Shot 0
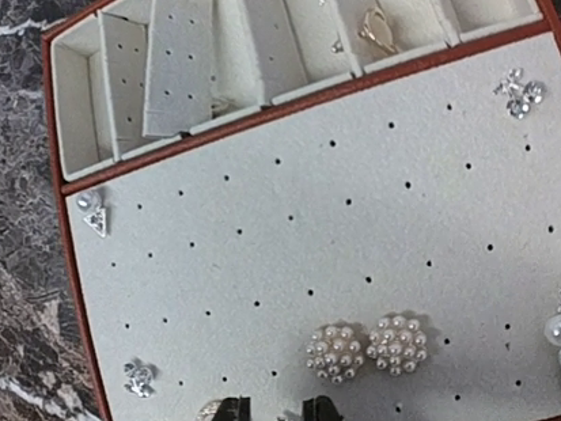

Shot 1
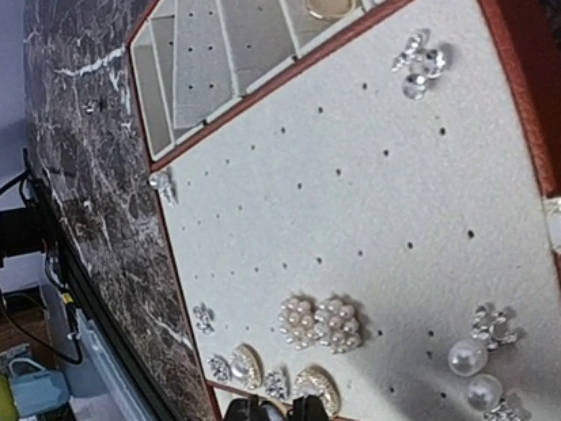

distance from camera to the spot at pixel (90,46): 12.2 inches
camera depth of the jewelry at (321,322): 4.3 inches
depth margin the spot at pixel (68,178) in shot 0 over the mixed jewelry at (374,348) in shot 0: 1.5 inches
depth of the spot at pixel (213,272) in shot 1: 6.2 inches
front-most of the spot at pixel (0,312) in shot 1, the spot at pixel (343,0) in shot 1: the spot at pixel (343,0) in shot 1
